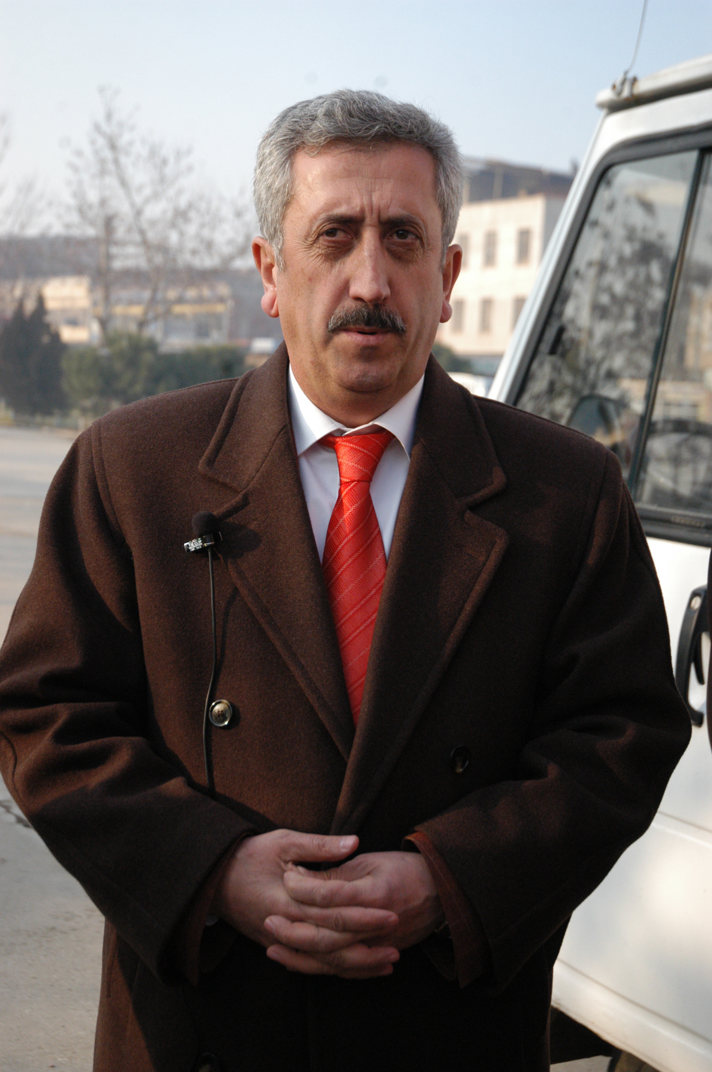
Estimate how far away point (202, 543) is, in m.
1.46
